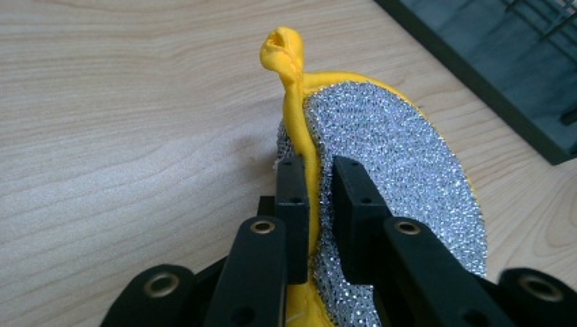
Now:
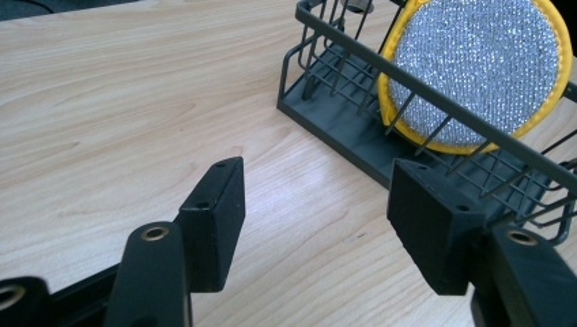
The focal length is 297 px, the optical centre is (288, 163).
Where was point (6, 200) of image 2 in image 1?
out of view
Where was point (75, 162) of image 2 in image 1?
out of view
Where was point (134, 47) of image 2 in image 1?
out of view
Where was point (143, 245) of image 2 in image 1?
on the gripper
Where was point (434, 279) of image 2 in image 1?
on the gripper
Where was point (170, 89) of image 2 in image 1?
out of view
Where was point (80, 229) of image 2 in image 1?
[66, 24]
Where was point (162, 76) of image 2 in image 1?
out of view
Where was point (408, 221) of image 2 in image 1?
on the gripper
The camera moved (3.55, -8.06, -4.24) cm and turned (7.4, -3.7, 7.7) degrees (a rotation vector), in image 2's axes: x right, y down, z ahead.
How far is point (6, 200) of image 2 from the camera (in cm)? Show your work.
Match in image 1: out of view, so can't triangulate
Depth ≈ 20.5 cm
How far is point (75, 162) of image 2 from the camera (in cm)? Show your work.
Match in image 1: out of view, so can't triangulate
Depth ≈ 22.8 cm
